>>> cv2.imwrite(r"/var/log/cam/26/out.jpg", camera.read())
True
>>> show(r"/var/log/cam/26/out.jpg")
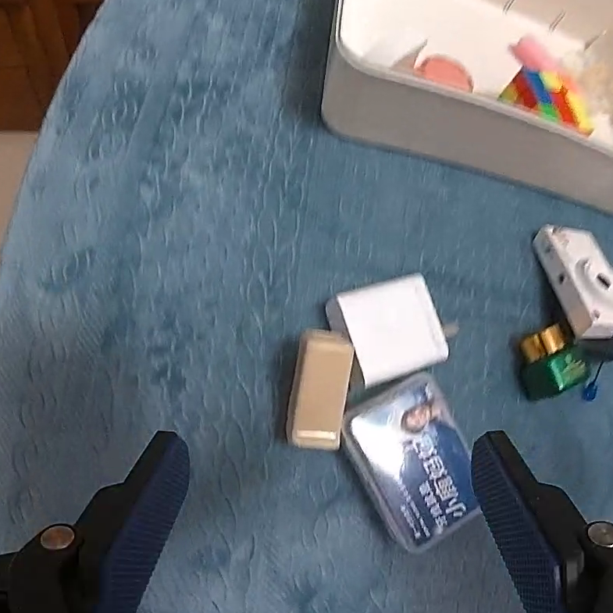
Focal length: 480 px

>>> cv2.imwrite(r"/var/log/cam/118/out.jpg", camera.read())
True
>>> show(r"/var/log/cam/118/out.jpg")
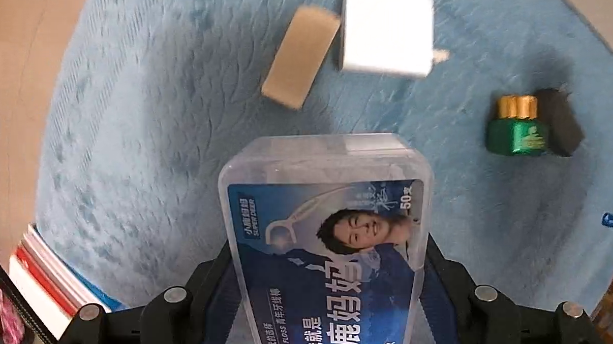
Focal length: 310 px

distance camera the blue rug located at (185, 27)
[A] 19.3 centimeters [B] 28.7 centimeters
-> A
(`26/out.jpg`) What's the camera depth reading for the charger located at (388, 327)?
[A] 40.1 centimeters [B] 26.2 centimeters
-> B
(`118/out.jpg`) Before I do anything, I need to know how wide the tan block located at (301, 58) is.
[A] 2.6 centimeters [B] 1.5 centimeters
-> A
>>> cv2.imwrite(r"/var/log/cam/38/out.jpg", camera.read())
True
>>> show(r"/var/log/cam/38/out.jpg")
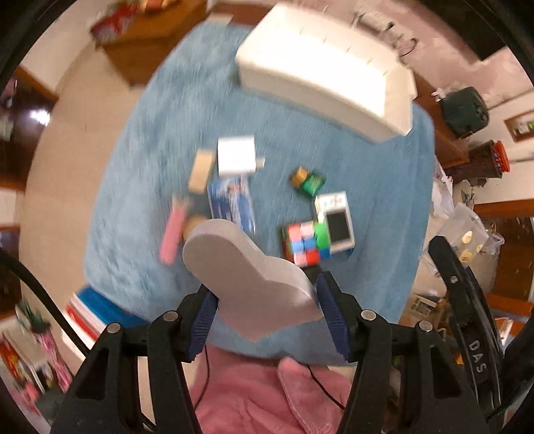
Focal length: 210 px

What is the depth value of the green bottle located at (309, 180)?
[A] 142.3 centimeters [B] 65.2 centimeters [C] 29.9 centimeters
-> C
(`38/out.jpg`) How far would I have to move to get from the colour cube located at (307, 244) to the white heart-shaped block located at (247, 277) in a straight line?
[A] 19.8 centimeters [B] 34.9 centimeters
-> A
